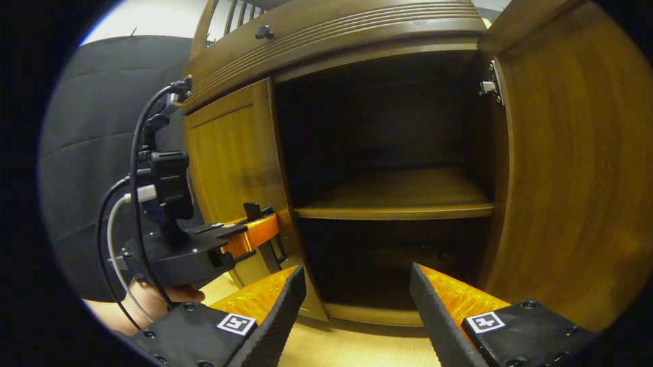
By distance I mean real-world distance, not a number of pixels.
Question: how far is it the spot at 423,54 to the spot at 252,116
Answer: 12.6 centimetres or so.

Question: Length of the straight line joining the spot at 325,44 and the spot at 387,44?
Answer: Close to 3.8 centimetres.

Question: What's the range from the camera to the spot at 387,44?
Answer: It's about 9.5 centimetres away.

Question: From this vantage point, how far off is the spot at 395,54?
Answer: I'd say 9.7 centimetres.

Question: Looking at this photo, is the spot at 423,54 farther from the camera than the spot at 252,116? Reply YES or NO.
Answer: NO

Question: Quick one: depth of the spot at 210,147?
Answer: The depth is 17.9 centimetres.

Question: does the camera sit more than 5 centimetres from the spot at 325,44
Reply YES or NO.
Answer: YES

